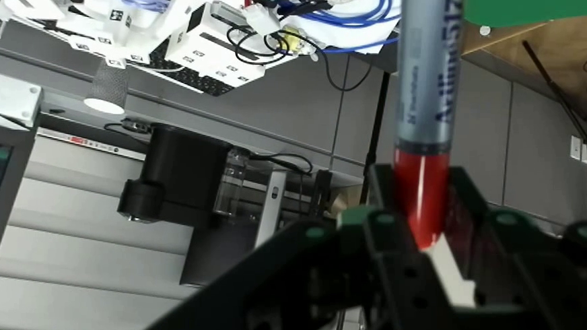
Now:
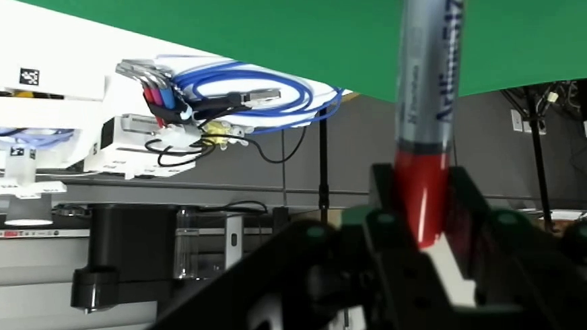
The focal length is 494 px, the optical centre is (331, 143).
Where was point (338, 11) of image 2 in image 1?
out of view
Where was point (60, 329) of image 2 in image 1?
[98, 238]
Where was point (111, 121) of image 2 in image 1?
[201, 7]
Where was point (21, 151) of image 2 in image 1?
[120, 15]
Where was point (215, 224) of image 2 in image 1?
[260, 178]
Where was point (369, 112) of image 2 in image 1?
hidden
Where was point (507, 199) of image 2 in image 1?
[551, 222]
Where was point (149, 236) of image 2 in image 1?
[198, 166]
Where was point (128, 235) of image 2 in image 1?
[180, 160]
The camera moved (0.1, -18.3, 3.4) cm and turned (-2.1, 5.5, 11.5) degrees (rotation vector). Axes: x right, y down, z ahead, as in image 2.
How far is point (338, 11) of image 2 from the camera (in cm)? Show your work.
Same point in image 1: out of view, so can't triangulate
Estimated depth: about 43.1 cm
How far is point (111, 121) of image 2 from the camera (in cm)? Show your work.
Same point in image 1: (201, 7)
Lens distortion: small
With the camera's turn undone = (201, 7) rotated by (2.1, -5.5, -11.5) degrees = (120, 17)
Shift in y = 17 - 121 = -104 px
Pixels from centre = 17 - 143 = -126 px
Depth = (focal length * move down - pixels from centre * move ahead) / shift = (494 * (-18.3) - (-126) * 3.4) / (-104) = (-9040.2 - (-428.4)) / (-104) = -8611.8 / (-104) = 82.8 cm
